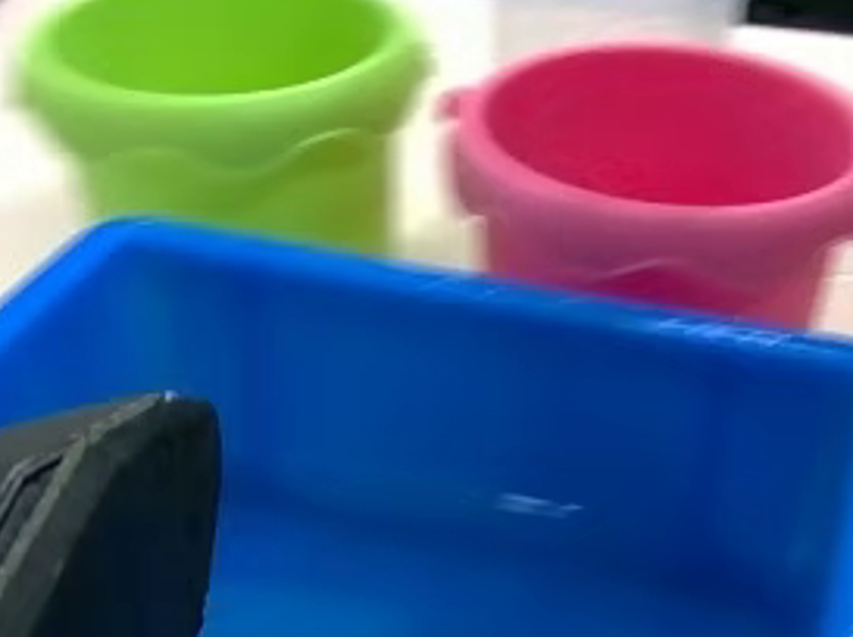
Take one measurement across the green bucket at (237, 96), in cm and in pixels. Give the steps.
Actual span: about 10.2 cm
Endpoints: (22, 65), (405, 121)
Apparent span = sqrt((405 - 22)^2 + (121 - 65)^2) = 387 px
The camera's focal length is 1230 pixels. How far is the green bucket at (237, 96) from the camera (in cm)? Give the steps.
Distance = focal length * actual span / apparent span = 1230 * 10.2 / 387 = 32.4 cm
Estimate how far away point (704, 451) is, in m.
0.27
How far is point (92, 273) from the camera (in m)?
0.27
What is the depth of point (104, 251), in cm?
27.4
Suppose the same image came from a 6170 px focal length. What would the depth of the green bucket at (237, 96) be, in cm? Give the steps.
Distance = focal length * actual span / apparent span = 6170 * 10.2 / 387 = 162.6 cm
